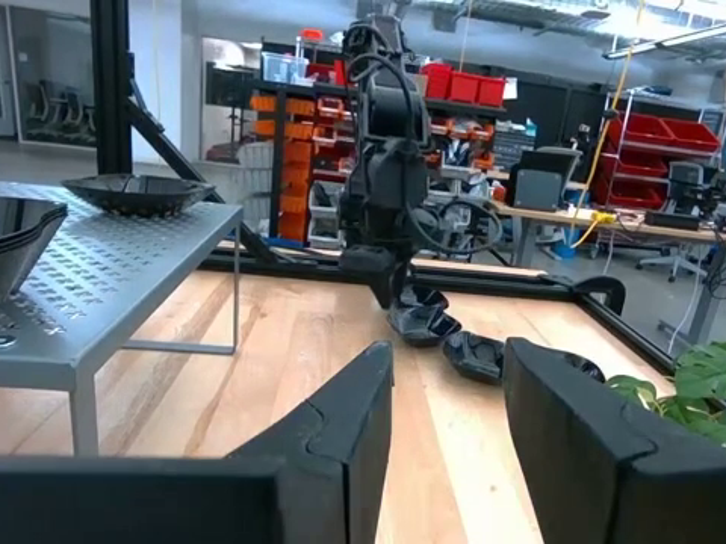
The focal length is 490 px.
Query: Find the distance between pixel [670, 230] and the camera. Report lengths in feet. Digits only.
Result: 7.5
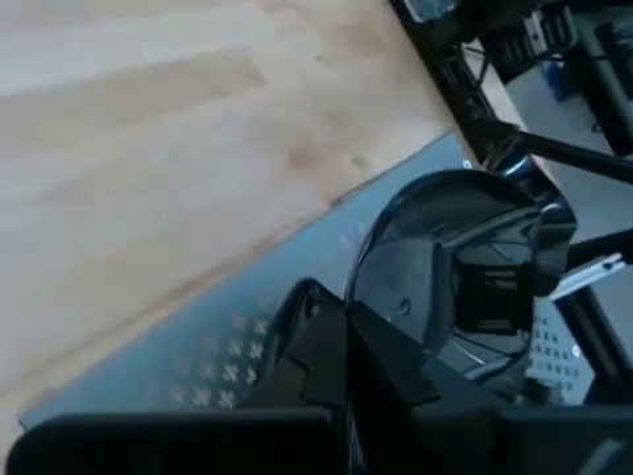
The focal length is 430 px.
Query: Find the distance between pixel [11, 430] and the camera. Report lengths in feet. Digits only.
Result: 0.8
